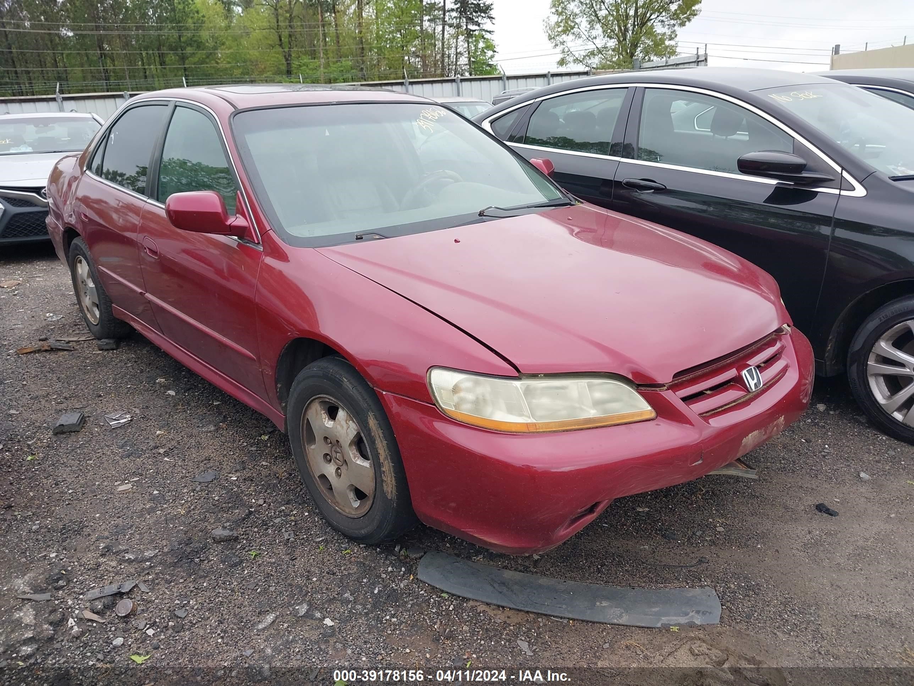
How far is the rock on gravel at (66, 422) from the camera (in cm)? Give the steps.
Opposite edges: (54, 425), (84, 421)
Actual size ≈ 15.6 cm
Size in the image = √((84 - 54)² + (425 - 421)²) = 30 px
Focal length ≈ 700 px
Depth = focal length · actual size / size in the image = 700 · 15.6 / 30 = 364.0 cm
